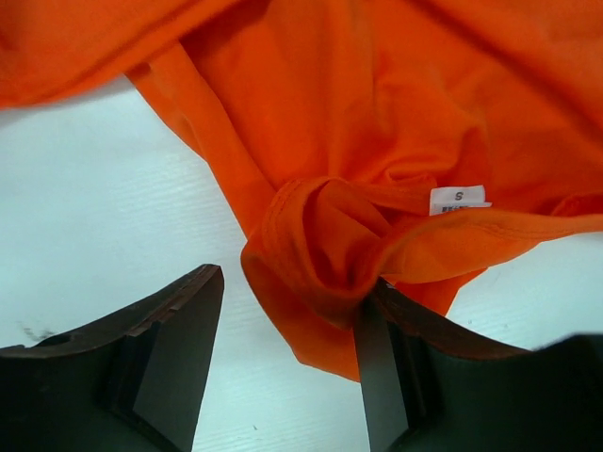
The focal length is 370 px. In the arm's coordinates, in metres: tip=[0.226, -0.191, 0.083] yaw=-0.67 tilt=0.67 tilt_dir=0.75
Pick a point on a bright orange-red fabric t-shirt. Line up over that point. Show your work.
Bright orange-red fabric t-shirt: pixel (330, 112)
Going straight down, the gripper lands at: (284, 273)
Error right in the picture: about 0.028 m
Error up in the picture: about 0.067 m
Picture right, in the arm's axes = (cos(yaw), sin(yaw)) = (cos(-0.67), sin(-0.67)) = (0.784, -0.621)
Picture up, in the arm's axes = (-sin(yaw), cos(yaw)) = (0.621, 0.784)
Move = error right * picture right + error up * picture up = 0.028 * (0.784, -0.621) + 0.067 * (0.621, 0.784) = (0.064, 0.035) m
New position = tip + move = (0.226, -0.191) + (0.064, 0.035) = (0.290, -0.156) m
Distance to move = sqrt(0.064^2 + 0.035^2) = 0.073 m
Lined up before moving (within 0.02 m)? 0.073 >= 0.02, so no
